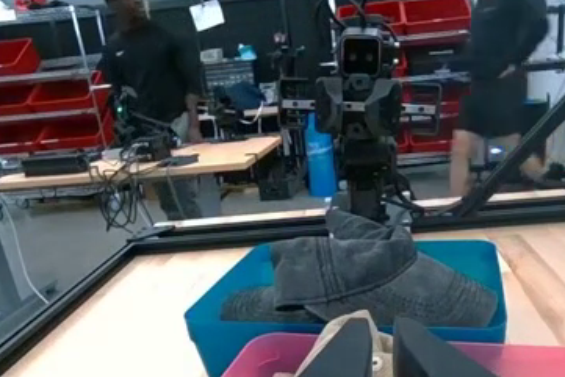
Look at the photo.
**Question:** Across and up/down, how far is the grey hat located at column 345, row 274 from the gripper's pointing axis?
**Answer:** 0.2 inches left, 3.6 inches down

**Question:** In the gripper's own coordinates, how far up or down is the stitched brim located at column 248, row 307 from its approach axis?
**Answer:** 5.4 inches down

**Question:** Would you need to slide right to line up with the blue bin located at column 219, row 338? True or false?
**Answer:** false

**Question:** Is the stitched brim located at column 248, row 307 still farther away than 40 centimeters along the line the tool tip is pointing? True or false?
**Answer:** false

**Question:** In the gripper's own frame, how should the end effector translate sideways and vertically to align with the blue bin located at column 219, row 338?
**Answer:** 4.2 inches left, 5.8 inches down

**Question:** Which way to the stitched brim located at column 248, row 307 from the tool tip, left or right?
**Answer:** left

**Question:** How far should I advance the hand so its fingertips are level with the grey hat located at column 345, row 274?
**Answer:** 10.5 inches

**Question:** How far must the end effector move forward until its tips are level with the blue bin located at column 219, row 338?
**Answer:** 10.5 inches

